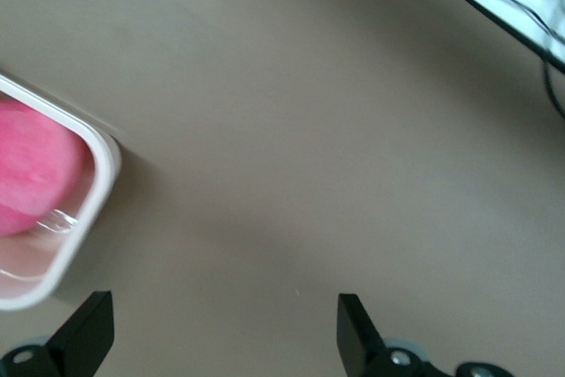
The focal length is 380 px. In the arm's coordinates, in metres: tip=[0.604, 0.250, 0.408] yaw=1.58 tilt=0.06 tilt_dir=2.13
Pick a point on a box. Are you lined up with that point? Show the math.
Box: pixel (8, 273)
Where the gripper would land: (231, 181)
Gap right in the picture ≈ -0.285 m
Gap up in the picture ≈ -0.101 m
Picture right, in the arm's axes = (cos(yaw), sin(yaw)) = (cos(1.58), sin(1.58)) = (-0.009, 1.000)
Picture up, in the arm's axes = (-sin(yaw), cos(yaw)) = (-1.000, -0.009)
Move = gap right × picture right + gap up × picture up = -0.285 × (-0.009, 1.000) + (-0.101) × (-1.000, -0.009) = (0.104, -0.284) m
Goal = tip + move = (0.604, 0.250) + (0.104, -0.284) = (0.708, -0.034) m
Length of the move = √(0.104² + (-0.284)²) = 0.302 m
Lined up (within 0.02 m)? 0.302 ≥ 0.02, so no
